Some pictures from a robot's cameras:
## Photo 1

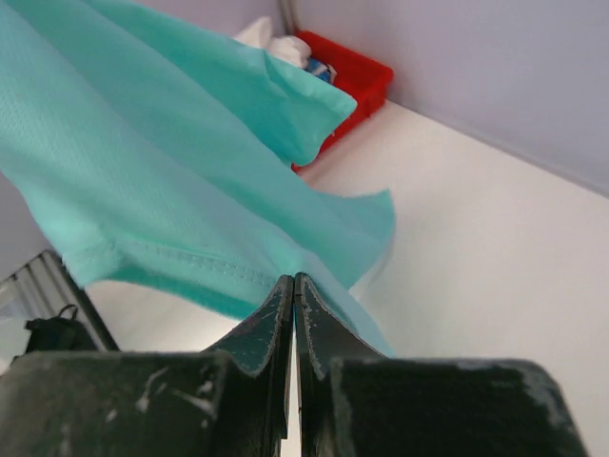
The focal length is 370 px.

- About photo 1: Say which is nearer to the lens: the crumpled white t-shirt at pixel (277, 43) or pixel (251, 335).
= pixel (251, 335)
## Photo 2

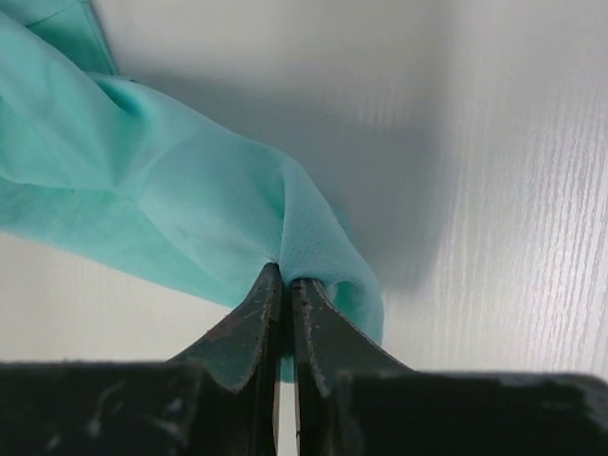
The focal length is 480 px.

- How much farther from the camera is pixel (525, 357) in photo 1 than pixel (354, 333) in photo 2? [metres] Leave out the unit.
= 0.386
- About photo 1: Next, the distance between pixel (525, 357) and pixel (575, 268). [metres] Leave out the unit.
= 0.155
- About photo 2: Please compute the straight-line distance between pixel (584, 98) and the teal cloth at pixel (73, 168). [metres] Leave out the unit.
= 0.262
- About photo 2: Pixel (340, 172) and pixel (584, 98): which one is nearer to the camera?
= pixel (584, 98)
